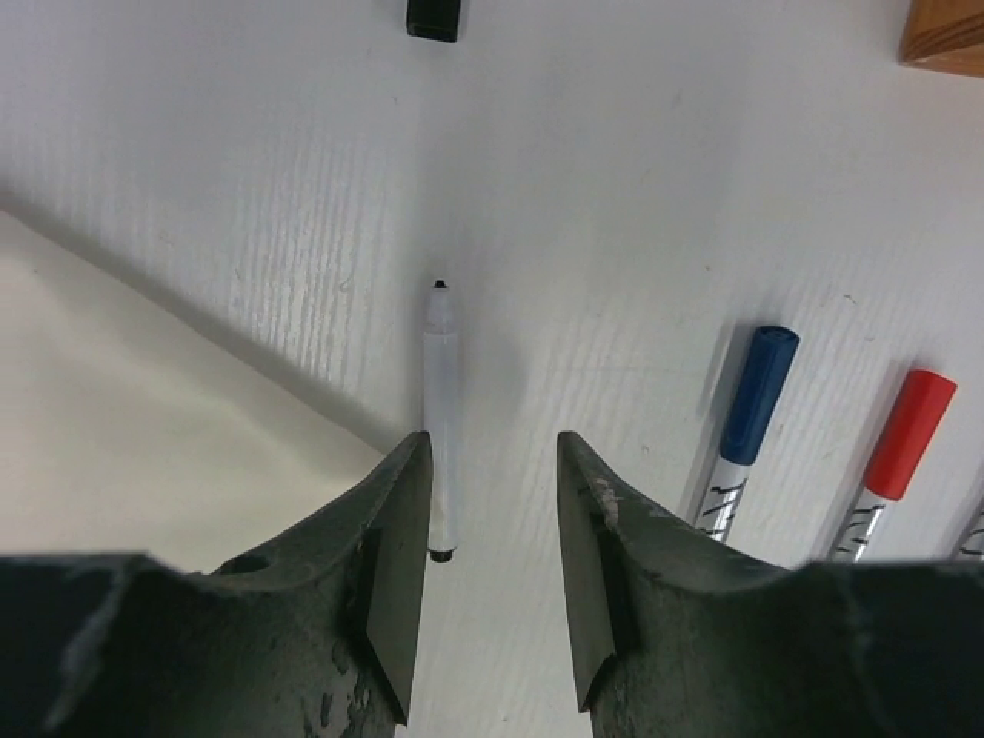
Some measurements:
Q: If this image were mirrored top-to-bottom, would the white pen at (438, 326) then be to the left or right of the blue-capped pen at (774, 342)?
A: Left.
Q: Which side of the red-ended pen at (924, 398) needs a block so the blue-capped pen at (774, 342) can't slide sideways into it, right or left, from the camera's view?
A: Left.
Q: Consider two statements: the white pen at (438, 326) is to the right of the red-ended pen at (924, 398), and the white pen at (438, 326) is to the left of the red-ended pen at (924, 398). Which statement holds, the second claim or the first claim?
A: The second claim.
